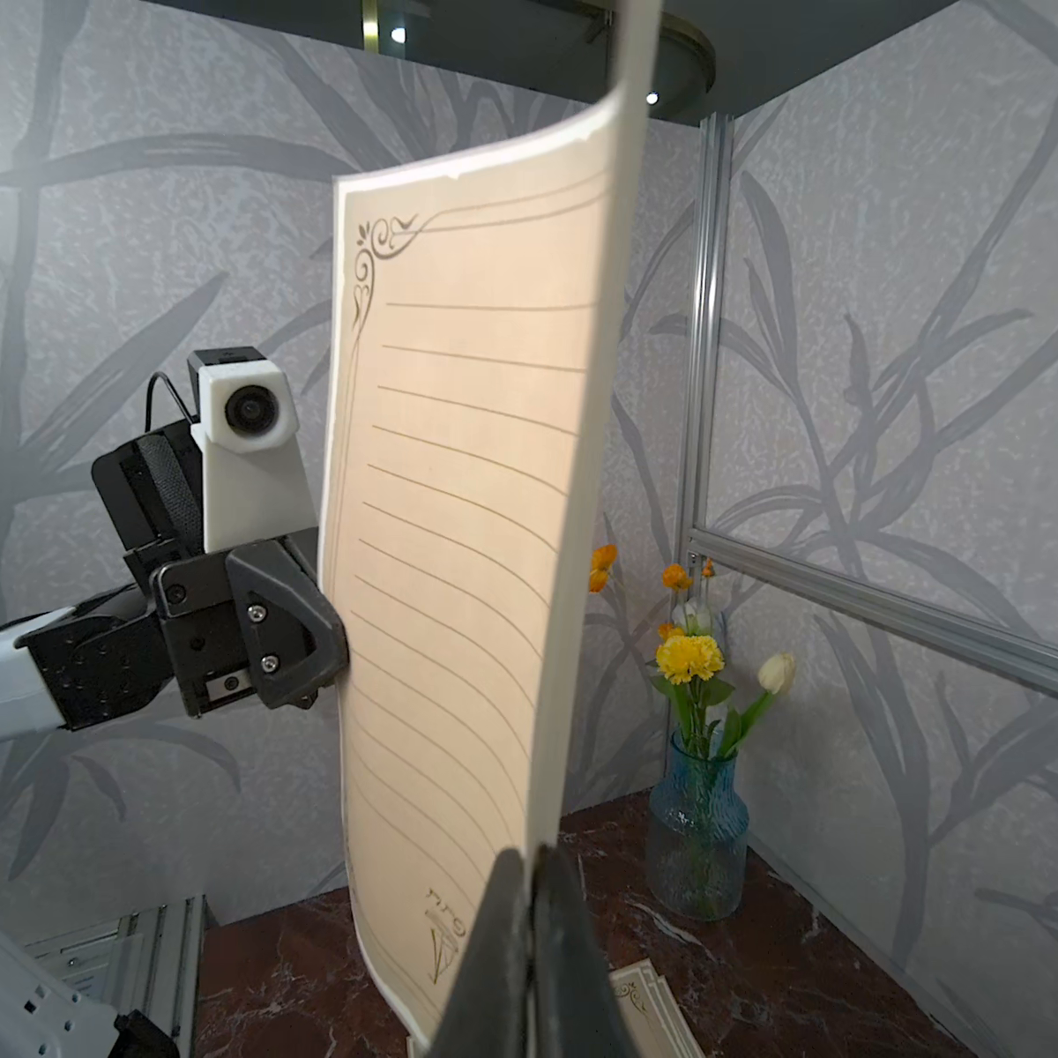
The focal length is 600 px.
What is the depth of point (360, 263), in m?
0.178
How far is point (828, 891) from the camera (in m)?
0.778
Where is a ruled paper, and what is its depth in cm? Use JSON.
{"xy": [485, 240], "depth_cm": 13.0}
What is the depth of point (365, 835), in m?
0.212
